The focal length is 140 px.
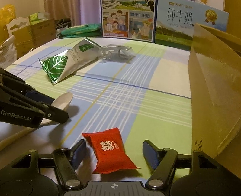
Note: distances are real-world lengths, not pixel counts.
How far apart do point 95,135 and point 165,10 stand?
19.21 inches

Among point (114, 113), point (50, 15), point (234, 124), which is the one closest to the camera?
point (234, 124)

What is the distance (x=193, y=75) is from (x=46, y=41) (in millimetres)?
1292

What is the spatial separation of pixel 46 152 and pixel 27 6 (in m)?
1.971

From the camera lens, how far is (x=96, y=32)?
0.566 m

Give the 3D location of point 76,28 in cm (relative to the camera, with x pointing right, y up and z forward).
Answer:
(-19.4, 31.7, 56.2)

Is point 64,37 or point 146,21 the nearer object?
point 146,21

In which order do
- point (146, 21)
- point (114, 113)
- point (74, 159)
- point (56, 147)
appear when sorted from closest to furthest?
point (74, 159), point (56, 147), point (114, 113), point (146, 21)

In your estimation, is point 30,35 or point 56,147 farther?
point 30,35

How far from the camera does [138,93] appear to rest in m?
0.256

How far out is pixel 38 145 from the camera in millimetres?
160

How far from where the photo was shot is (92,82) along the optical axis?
0.940 ft

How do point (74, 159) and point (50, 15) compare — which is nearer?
point (74, 159)

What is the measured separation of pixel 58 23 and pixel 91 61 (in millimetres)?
1322

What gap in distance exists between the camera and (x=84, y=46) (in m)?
0.341

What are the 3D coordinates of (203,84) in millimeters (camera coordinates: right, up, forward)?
(117, 21, 176)

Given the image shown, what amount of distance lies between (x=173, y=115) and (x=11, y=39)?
1.234 m

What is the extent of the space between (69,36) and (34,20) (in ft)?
3.173

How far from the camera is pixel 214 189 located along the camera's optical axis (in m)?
0.043

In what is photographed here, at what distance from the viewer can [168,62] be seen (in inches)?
14.53

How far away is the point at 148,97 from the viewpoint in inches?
9.71

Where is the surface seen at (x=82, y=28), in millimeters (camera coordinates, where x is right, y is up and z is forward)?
(-162, 308, 556)

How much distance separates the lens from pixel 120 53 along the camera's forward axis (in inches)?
14.06
